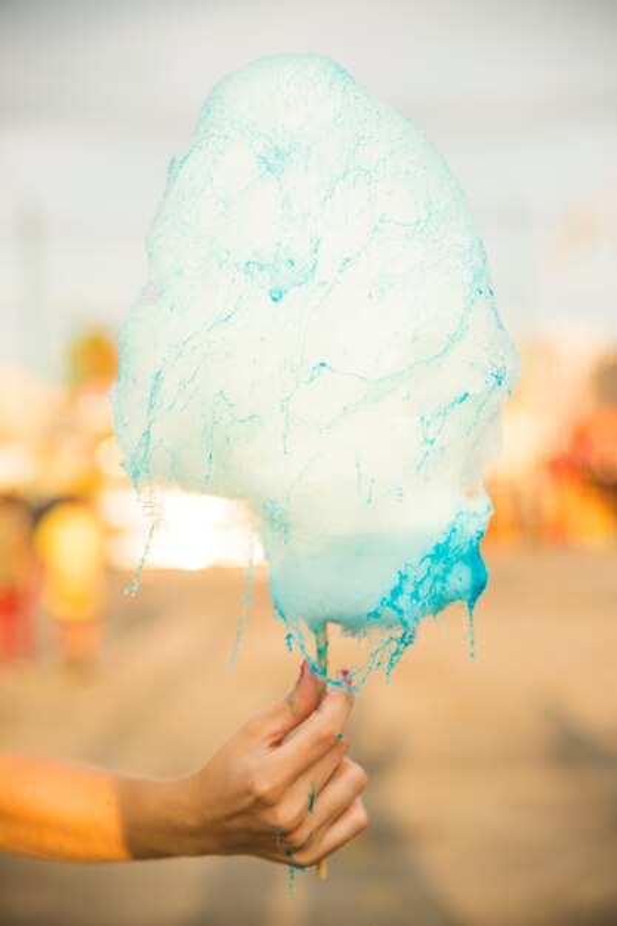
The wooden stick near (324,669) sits 94.2 cm from the camera.
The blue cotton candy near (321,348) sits 95.6 cm from the camera.
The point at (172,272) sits 97.8 cm from the camera.
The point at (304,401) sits 95.8 cm from the camera.
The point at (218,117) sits 99.7 cm from the camera.
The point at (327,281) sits 96.1 cm from the camera.
